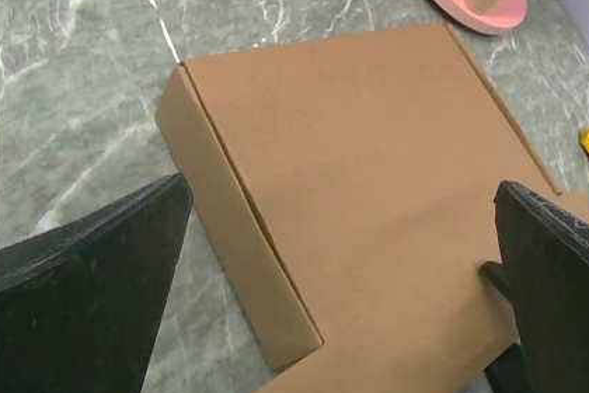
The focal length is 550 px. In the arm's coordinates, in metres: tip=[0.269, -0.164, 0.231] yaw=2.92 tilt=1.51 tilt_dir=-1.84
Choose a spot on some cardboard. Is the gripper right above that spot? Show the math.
Cardboard: pixel (345, 162)
Where the gripper would land: (143, 348)
Error right in the picture ≈ 0.084 m
Error up in the picture ≈ 0.110 m
Picture right, in the arm's axes = (cos(yaw), sin(yaw)) = (cos(2.92), sin(2.92)) = (-0.976, 0.220)
Picture up, in the arm's axes = (-sin(yaw), cos(yaw)) = (-0.220, -0.976)
Move = error right × picture right + error up × picture up = 0.084 × (-0.976, 0.220) + 0.110 × (-0.220, -0.976) = (-0.106, -0.089) m
Goal = tip + move = (0.269, -0.164) + (-0.106, -0.089) = (0.163, -0.253) m
Length of the move = √((-0.106)² + (-0.089)²) = 0.138 m
Lined up (within 0.02 m)? 0.138 ≥ 0.02, so no
